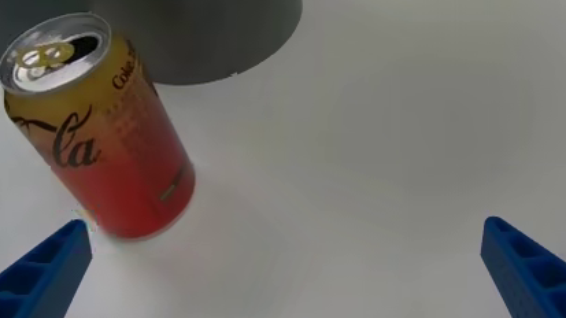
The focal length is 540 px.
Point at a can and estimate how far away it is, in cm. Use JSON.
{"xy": [82, 98], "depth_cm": 23.5}
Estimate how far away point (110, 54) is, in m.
0.245
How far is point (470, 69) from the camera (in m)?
0.366
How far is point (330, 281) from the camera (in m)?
0.278
